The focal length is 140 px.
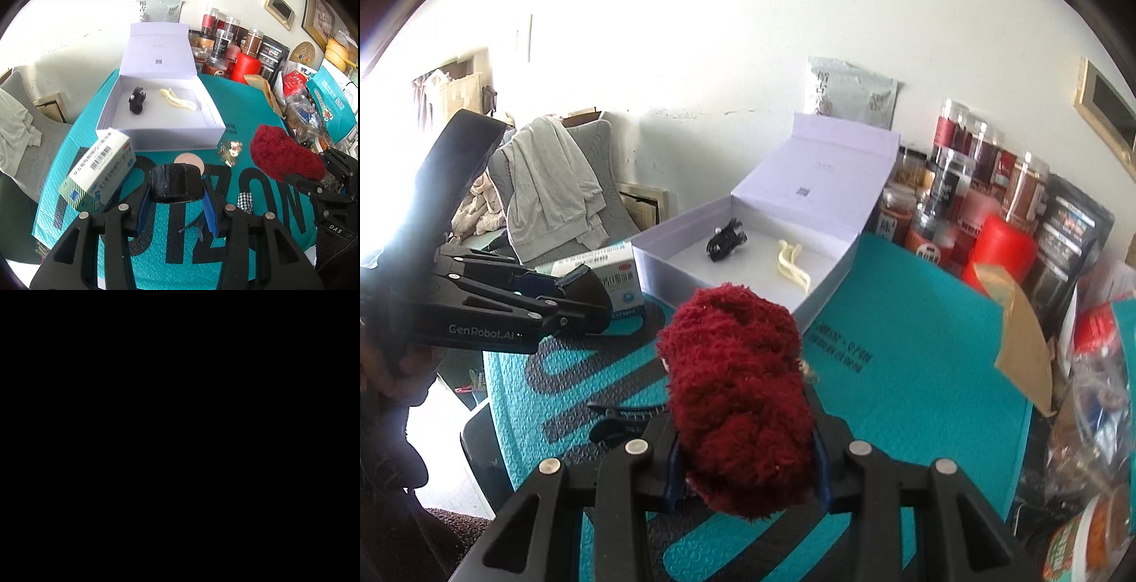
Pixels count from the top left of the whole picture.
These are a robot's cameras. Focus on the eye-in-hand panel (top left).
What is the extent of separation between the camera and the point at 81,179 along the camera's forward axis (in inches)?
5.14

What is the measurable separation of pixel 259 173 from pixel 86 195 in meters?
0.310

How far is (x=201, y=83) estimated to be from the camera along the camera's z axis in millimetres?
337

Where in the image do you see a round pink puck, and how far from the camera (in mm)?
[192,159], 229 mm

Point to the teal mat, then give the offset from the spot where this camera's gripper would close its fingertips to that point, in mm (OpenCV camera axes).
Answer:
(246, 107), offset (226, -154, 268)

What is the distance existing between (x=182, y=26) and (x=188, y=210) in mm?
589

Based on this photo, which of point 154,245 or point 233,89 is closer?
point 154,245

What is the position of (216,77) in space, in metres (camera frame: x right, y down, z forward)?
(0.138, -0.237, 0.437)

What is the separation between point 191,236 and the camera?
0.168 meters

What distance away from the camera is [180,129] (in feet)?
0.724

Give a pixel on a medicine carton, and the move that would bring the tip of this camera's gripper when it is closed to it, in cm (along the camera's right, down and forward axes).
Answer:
[101, 169], offset (-8.9, -0.4, 1.2)

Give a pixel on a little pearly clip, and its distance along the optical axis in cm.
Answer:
(230, 149), 23.4 cm

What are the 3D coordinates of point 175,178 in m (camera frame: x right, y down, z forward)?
(-0.001, 0.025, 0.099)

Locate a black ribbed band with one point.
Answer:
(175,186)

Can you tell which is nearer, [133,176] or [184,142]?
[133,176]

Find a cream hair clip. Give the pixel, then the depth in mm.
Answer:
[177,101], 335 mm

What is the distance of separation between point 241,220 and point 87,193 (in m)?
0.153

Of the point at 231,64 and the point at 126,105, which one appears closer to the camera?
the point at 126,105

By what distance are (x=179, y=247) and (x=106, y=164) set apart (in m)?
0.152

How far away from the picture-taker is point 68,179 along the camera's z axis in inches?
4.99

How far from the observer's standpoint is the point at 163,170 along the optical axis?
0.339ft

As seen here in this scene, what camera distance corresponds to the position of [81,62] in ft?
1.488

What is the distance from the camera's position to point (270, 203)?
0.207m
